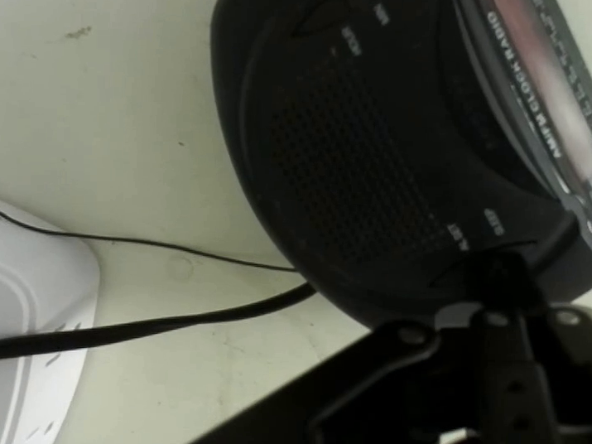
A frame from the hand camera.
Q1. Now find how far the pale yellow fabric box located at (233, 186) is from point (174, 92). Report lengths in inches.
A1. not found

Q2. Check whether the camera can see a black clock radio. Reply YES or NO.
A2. YES

